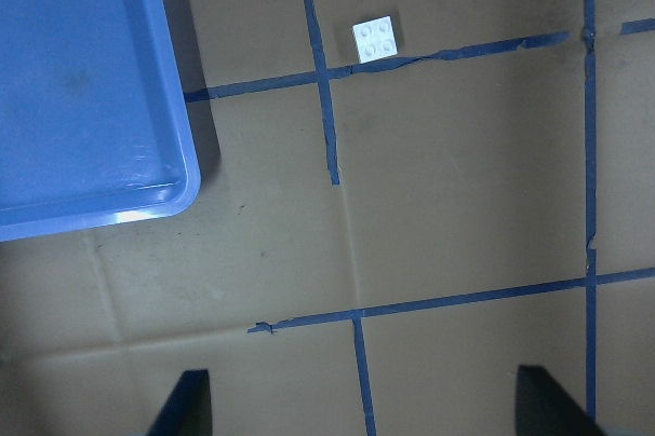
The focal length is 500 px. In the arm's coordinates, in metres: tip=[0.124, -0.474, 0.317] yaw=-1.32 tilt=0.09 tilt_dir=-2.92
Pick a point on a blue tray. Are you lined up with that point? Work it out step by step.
Blue tray: at (84, 144)
Spot straight below the gripper: (336, 188)
Gap right in the picture ≈ -0.234 m
Gap up in the picture ≈ 0.050 m
Picture right, in the arm's axes = (cos(yaw), sin(yaw)) = (cos(-1.32), sin(-1.32)) = (0.248, -0.969)
Picture up, in the arm's axes = (-sin(yaw), cos(yaw)) = (0.969, 0.248)
Move = gap right · picture right + gap up · picture up = -0.234 · (0.248, -0.969) + 0.050 · (0.969, 0.248) = (-0.010, 0.239) m
New position = tip + move = (0.124, -0.474) + (-0.010, 0.239) = (0.114, -0.235) m
Distance to move = √((-0.010)² + 0.239²) = 0.239 m
Lined up (within 0.02 m)? 0.239 ≥ 0.02, so no
